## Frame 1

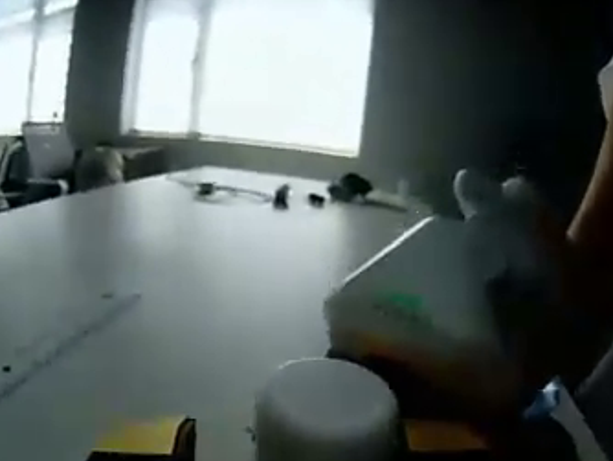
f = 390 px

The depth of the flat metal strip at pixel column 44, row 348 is 331 mm.
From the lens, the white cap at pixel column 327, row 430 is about 69 mm away.
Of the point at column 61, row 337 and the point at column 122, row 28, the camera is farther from the point at column 122, row 28.
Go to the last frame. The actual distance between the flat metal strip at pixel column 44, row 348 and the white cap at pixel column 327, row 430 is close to 393 mm.
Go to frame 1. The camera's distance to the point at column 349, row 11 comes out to 2246 mm.
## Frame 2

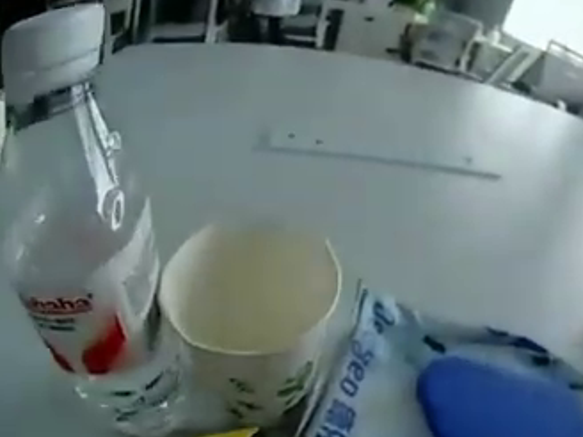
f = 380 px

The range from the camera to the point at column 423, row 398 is 172 mm.
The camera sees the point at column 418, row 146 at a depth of 467 mm.
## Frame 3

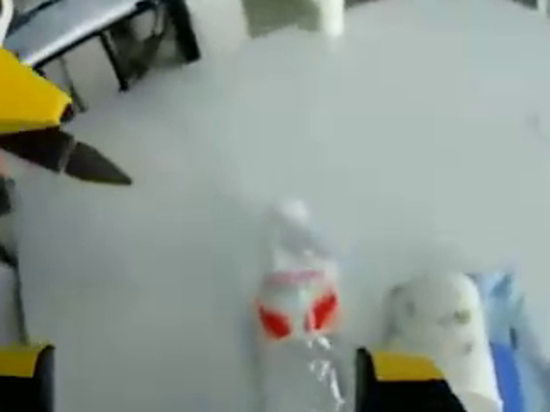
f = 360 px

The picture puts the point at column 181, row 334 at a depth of 244 mm.
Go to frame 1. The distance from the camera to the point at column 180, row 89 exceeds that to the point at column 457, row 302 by 2475 mm.
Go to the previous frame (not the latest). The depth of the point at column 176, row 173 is 362 mm.
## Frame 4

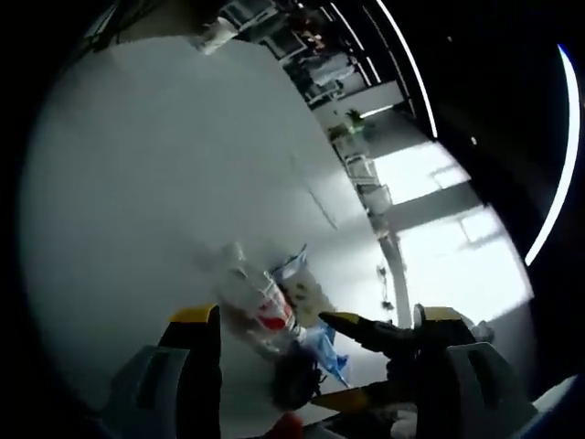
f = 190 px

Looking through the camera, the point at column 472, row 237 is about 2165 mm away.
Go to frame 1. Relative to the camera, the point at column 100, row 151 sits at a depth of 2072 mm.
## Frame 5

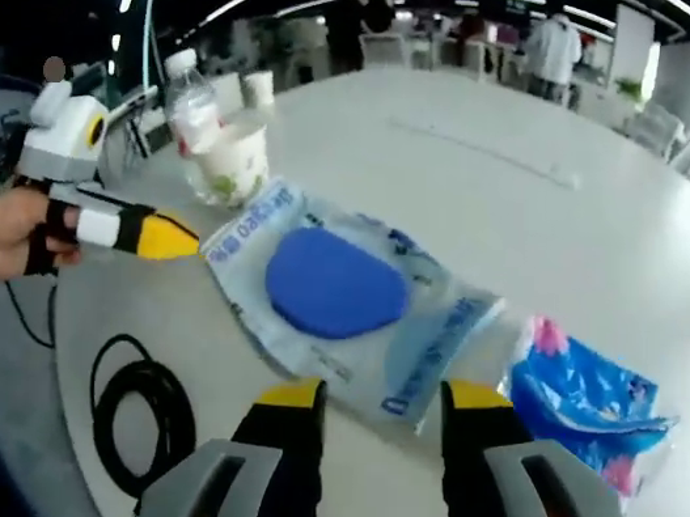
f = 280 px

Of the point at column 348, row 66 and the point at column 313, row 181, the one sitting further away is the point at column 348, row 66.
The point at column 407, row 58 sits 2151 mm from the camera.
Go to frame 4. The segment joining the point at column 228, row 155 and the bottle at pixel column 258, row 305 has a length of 236 mm.
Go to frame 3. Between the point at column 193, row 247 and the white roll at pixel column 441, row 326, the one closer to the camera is the white roll at pixel column 441, row 326.
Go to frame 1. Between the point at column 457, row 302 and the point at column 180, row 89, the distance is 2848 mm.
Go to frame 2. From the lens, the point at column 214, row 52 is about 801 mm away.
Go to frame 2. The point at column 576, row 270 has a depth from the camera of 285 mm.
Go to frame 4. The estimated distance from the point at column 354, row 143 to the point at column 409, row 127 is 2782 mm.
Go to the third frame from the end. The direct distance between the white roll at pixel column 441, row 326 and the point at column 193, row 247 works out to 207 mm.
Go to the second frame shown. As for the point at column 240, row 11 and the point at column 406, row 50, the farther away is the point at column 406, row 50.
